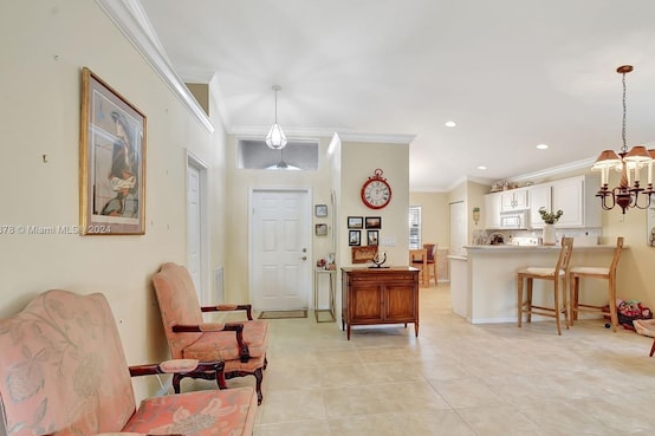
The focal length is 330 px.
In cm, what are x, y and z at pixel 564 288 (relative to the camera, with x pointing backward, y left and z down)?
(-451, -337, 101)

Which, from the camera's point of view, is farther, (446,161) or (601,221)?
(446,161)

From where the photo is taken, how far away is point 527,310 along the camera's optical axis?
4350mm

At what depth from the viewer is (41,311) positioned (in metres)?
1.22

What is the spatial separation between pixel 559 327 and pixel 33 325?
198 inches

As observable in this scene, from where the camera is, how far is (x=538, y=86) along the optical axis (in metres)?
3.58

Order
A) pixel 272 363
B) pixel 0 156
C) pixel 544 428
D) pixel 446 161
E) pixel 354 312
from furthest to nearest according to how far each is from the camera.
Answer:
pixel 446 161 > pixel 354 312 > pixel 272 363 > pixel 544 428 > pixel 0 156

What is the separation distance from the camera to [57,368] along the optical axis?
117cm

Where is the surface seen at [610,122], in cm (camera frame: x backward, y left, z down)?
(-413, -363, -122)

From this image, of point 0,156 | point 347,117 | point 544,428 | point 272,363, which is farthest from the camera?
point 347,117

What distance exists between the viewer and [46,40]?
1418mm

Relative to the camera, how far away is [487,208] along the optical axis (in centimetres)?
731

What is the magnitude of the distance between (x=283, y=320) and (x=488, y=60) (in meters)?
3.96

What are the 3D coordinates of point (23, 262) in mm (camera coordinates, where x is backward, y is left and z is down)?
(-1283, 1156, 174)

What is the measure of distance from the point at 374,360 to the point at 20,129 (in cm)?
308

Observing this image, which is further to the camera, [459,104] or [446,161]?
[446,161]

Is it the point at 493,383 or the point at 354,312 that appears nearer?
the point at 493,383

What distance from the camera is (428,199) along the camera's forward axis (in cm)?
841

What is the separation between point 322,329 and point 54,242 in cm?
329

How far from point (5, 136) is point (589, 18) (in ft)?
12.0

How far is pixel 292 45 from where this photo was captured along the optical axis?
311cm

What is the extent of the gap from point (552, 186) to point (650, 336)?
2.82 metres

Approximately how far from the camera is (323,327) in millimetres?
4290
